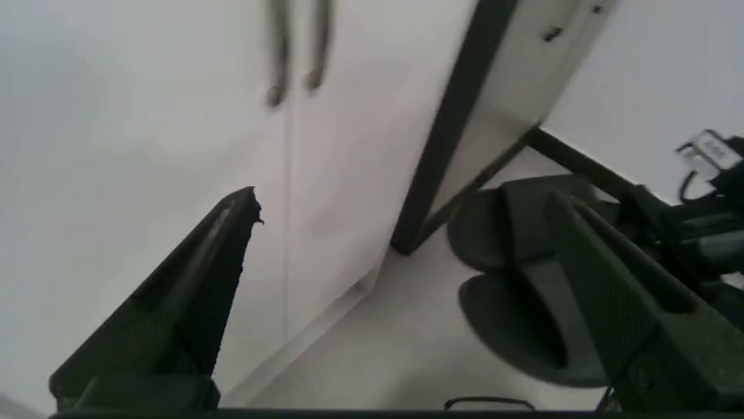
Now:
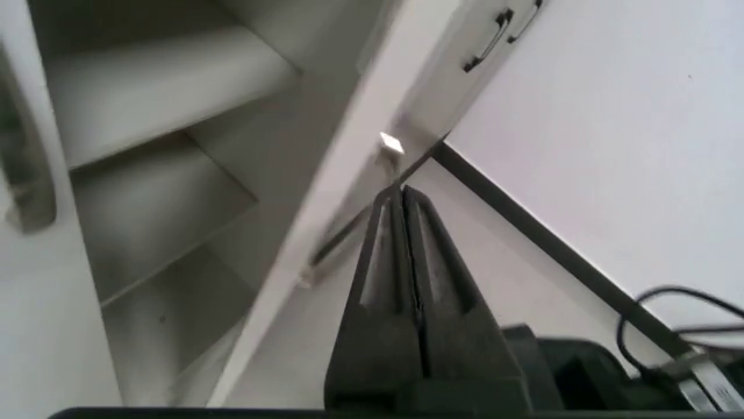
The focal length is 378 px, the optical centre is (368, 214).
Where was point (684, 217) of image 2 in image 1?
out of view
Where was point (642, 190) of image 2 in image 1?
out of view
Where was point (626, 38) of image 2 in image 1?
out of view
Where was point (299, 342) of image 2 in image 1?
[413, 299]
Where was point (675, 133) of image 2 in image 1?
out of view
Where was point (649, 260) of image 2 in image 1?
out of view
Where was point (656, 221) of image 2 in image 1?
out of view
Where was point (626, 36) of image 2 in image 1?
out of view
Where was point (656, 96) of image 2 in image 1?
out of view
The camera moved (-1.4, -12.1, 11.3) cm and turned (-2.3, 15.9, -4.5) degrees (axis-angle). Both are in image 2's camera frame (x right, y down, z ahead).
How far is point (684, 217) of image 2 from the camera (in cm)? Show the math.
Match in image 1: out of view, so can't triangulate
Estimated depth: about 100.7 cm
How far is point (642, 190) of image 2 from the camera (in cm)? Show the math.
Match in image 1: out of view, so can't triangulate
Estimated depth: about 102.7 cm
